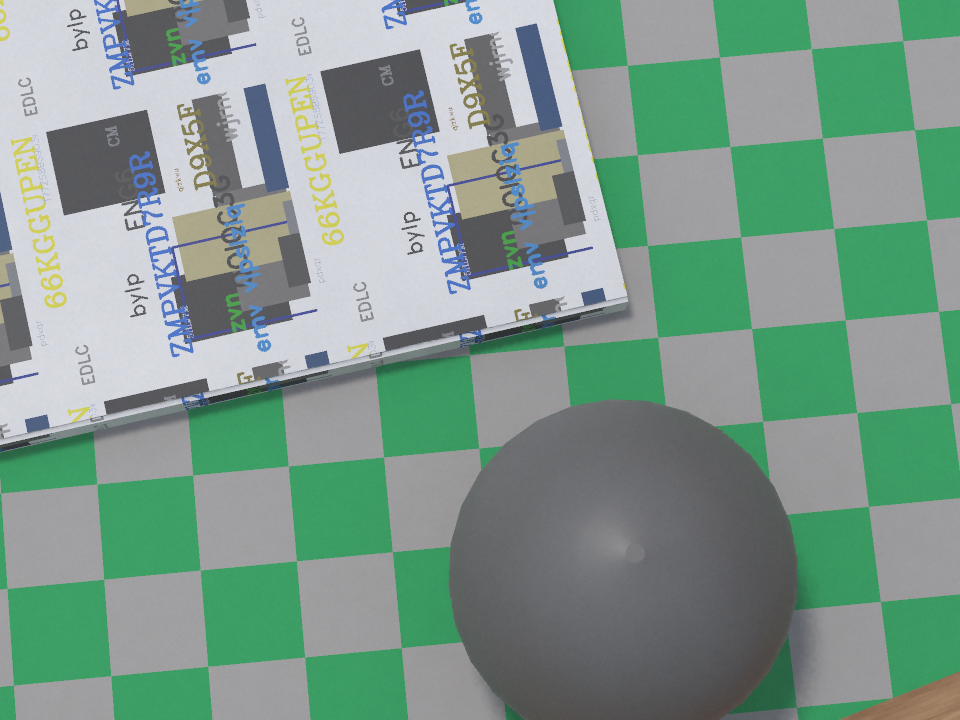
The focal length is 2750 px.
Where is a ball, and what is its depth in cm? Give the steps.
Location: (622, 567)
Opposite edges: (450, 559), (797, 559)
Apparent size = 797 - 450 = 347 px
Actual size ≈ 6.5 cm
Depth = focal length * actual size / apparent size = 2750 * 6.5 / 347 = 51.5 cm
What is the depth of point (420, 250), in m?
0.561
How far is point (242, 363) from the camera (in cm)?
55.6
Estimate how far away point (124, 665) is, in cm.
55.4
